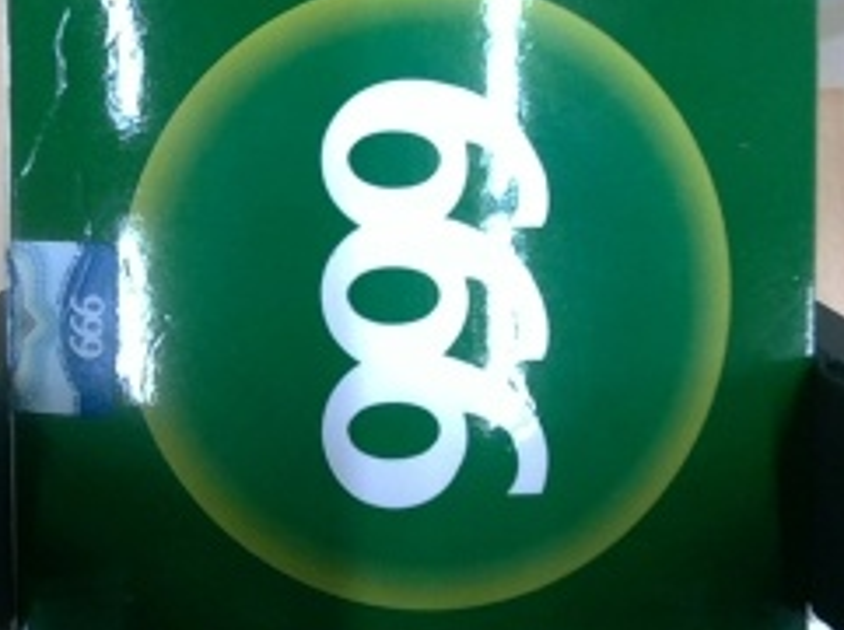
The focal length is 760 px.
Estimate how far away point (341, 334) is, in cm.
6.1
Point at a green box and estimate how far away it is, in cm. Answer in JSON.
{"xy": [414, 75], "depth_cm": 6.0}
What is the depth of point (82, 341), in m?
0.062
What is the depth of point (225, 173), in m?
0.061
